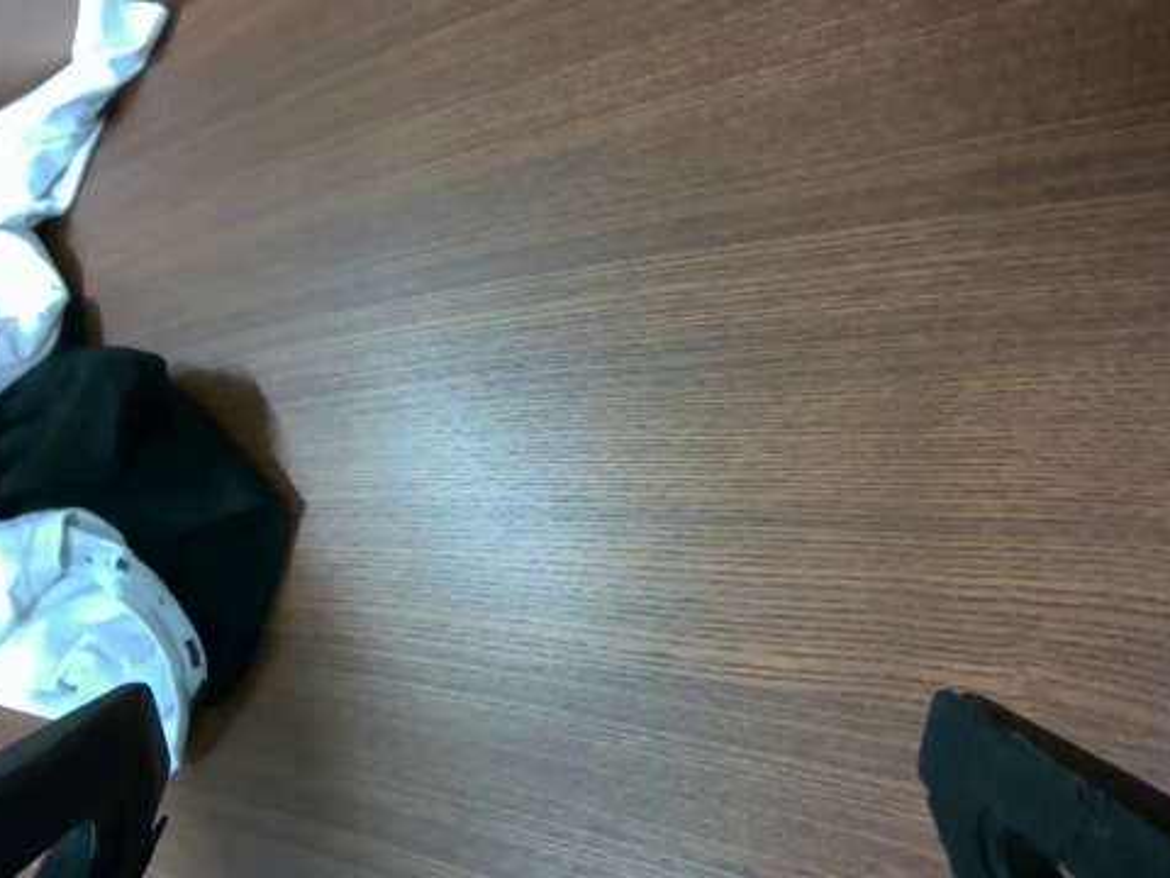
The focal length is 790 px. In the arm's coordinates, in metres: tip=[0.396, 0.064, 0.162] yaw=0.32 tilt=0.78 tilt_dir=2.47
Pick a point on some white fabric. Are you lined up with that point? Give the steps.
White fabric: pixel (23, 608)
Going straight down, the gripper lands at: (830, 652)
Offset right in the image ≈ -0.345 m
Offset up in the image ≈ 0.010 m
Image right, in the arm's axes = (cos(yaw), sin(yaw)) = (cos(0.32), sin(0.32)) = (0.949, 0.315)
Image up, in the arm's axes = (-sin(yaw), cos(yaw)) = (-0.315, 0.949)
Move = offset right · image right + offset up · image up = -0.345 · (0.949, 0.315) + 0.010 · (-0.315, 0.949) = (-0.331, -0.099) m
Target = tip + move = (0.396, 0.064) + (-0.331, -0.099) = (0.065, -0.035) m
Distance to move = √((-0.331)² + (-0.099)²) = 0.345 m
Lined up (within 0.02 m)? 0.345 ≥ 0.02, so no
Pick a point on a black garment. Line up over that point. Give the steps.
Black garment: pixel (93, 437)
Going straight down, the gripper lands at: (830, 652)
Offset right in the image ≈ -0.327 m
Offset up in the image ≈ 0.091 m
Image right, in the arm's axes = (cos(yaw), sin(yaw)) = (cos(0.32), sin(0.32)) = (0.949, 0.315)
Image up, in the arm's axes = (-sin(yaw), cos(yaw)) = (-0.315, 0.949)
Move = offset right · image right + offset up · image up = -0.327 · (0.949, 0.315) + 0.091 · (-0.315, 0.949) = (-0.339, -0.017) m
Target = tip + move = (0.396, 0.064) + (-0.339, -0.017) = (0.057, 0.047) m
Distance to move = √((-0.339)² + (-0.017)²) = 0.339 m
Lined up before moving (within 0.02 m)? 0.339 ≥ 0.02, so no
